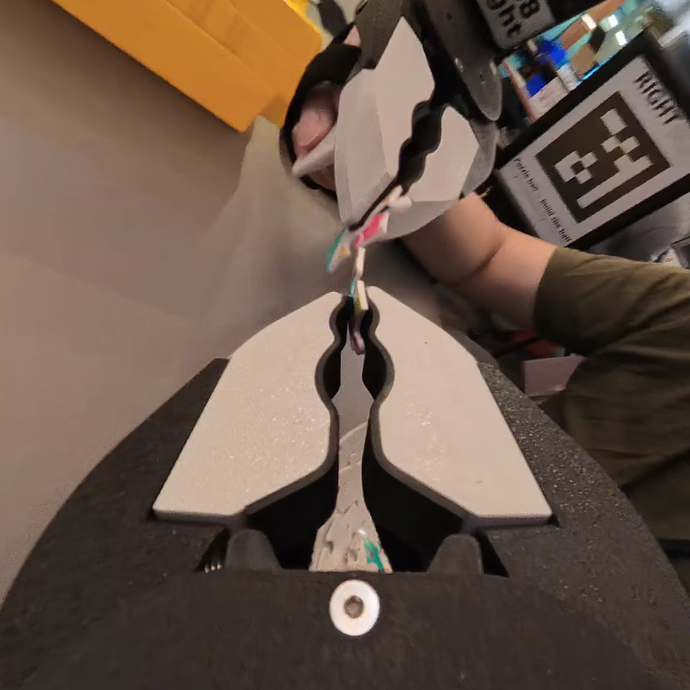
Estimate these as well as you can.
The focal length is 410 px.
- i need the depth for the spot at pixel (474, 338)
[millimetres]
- Somewhere near 2092 mm.
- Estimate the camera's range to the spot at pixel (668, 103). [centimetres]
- Maybe 58.1 cm.
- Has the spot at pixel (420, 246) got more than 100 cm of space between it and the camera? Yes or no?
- no
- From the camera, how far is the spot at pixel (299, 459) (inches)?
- The depth is 2.9 in.
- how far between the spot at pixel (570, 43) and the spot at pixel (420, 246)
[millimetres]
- Straight line: 6044 mm.
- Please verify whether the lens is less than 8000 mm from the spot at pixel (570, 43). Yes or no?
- yes
